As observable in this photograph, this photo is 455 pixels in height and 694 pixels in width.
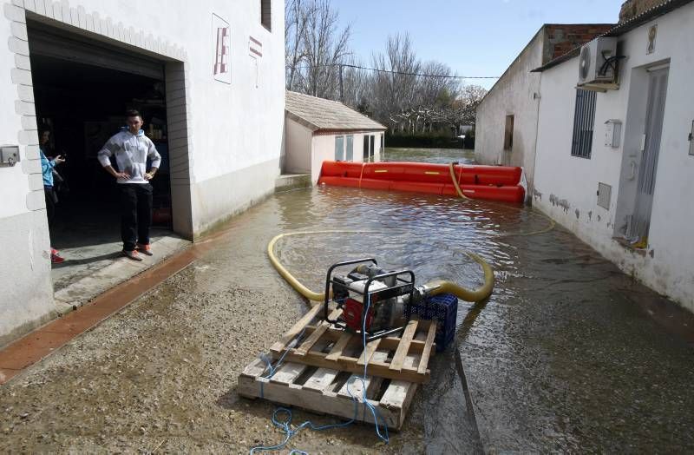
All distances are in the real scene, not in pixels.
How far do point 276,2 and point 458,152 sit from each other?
85.9ft

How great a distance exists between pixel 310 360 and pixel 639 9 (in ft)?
41.9

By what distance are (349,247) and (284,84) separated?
915 centimetres

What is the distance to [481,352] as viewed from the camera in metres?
4.65

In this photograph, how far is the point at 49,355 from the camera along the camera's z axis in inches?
171

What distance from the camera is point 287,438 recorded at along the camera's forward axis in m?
3.32

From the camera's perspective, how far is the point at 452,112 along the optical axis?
5231 cm

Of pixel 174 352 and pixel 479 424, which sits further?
pixel 174 352

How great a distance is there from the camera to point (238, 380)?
3.76 meters

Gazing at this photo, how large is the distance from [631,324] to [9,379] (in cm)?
577

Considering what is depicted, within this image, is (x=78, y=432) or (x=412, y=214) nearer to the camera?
(x=78, y=432)

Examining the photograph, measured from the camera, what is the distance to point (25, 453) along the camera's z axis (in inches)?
122

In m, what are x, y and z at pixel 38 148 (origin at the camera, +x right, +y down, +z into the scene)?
(-2.99, -0.76, 4.85)

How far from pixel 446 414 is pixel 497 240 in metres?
5.88

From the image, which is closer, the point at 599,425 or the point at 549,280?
the point at 599,425

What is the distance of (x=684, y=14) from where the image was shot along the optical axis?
5.63m

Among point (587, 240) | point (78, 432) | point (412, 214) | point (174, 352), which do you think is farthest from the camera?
point (412, 214)

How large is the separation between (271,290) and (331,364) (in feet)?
8.15

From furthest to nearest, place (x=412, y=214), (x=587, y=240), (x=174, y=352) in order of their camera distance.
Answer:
(x=412, y=214) → (x=587, y=240) → (x=174, y=352)

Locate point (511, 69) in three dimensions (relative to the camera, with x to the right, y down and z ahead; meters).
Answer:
(5.66, -5.45, 17.25)

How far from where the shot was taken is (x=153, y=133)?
8.38 m

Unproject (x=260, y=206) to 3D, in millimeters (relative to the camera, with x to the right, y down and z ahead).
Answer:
(-2184, -538, 12672)

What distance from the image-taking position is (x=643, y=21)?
6.52 meters
